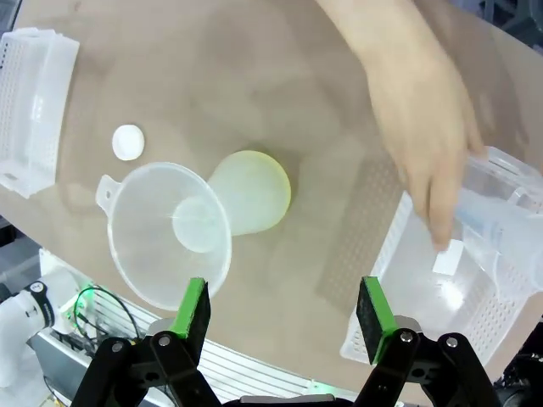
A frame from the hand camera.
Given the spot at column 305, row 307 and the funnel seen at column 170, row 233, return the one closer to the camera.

funnel seen at column 170, row 233

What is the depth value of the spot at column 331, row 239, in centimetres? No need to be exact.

39

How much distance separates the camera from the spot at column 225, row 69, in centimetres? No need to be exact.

37

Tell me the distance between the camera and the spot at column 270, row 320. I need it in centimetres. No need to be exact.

44

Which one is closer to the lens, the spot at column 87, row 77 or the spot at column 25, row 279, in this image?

spot at column 87, row 77

